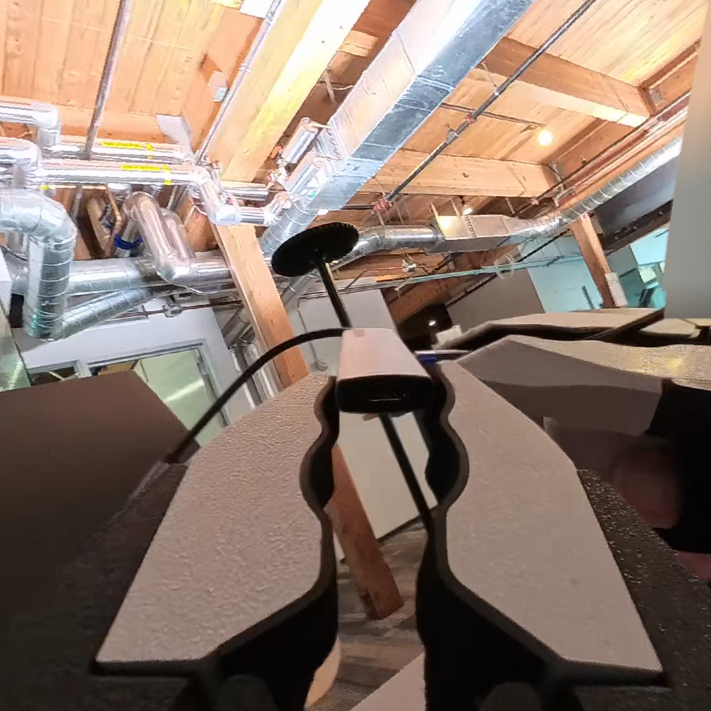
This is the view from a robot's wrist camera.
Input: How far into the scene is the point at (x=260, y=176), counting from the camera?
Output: About 3713 mm
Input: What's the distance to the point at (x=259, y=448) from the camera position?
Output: About 97 mm
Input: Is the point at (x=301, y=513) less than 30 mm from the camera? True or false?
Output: False
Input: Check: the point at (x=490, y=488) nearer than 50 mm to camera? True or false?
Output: False
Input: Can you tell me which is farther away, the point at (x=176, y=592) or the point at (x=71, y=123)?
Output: The point at (x=71, y=123)
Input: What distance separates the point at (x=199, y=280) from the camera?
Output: About 3595 mm
